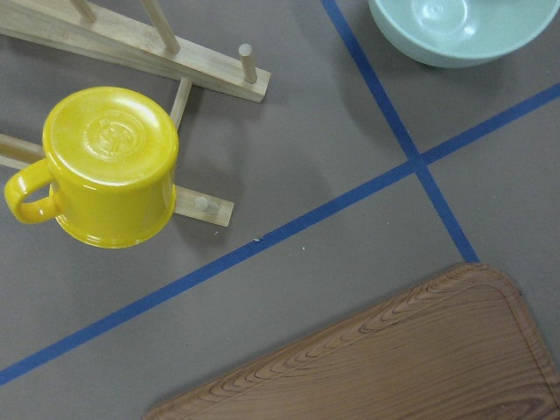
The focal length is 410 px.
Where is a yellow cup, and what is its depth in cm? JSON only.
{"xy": [111, 142], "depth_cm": 20.6}
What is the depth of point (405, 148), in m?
0.312
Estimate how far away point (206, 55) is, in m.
0.288
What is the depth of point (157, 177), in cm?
21.0
